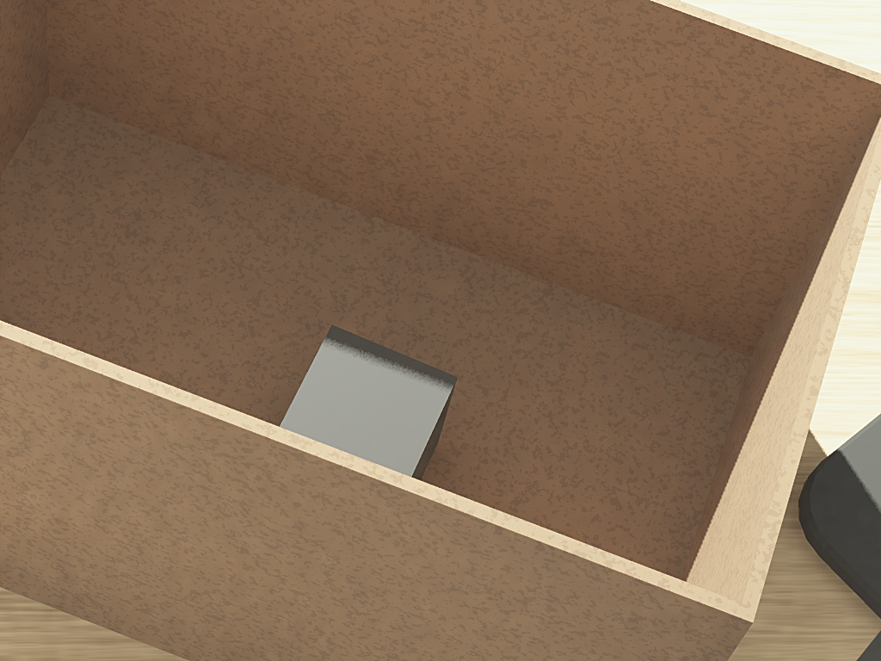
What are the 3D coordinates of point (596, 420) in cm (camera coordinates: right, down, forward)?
(5.8, 3.3, 77.3)

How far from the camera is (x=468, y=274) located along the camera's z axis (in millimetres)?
799

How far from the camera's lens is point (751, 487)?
2.076 feet

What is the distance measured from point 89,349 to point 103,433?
0.565ft

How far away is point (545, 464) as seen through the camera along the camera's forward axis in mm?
760

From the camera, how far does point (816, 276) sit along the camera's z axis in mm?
675

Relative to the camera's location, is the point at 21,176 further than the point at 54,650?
Yes

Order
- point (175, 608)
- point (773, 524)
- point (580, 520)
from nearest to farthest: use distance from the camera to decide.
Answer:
point (773, 524) < point (175, 608) < point (580, 520)

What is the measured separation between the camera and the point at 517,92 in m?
0.72

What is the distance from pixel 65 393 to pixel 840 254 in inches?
9.25

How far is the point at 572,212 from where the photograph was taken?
30.01 inches

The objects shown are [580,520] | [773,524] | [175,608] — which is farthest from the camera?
[580,520]

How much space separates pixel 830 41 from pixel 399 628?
1.261 ft

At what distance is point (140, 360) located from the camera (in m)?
0.76

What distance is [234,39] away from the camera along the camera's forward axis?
2.454 ft

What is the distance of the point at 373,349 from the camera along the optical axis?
2.360 ft

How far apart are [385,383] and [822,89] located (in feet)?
0.58

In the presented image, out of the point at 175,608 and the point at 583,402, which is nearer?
the point at 175,608

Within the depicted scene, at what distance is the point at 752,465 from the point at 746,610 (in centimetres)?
10.7

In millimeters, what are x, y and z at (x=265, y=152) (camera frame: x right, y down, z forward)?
(-67, -68, 797)

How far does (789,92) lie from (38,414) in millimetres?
262

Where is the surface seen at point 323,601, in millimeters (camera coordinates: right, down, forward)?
(-36, 82, 631)

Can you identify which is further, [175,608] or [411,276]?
[411,276]
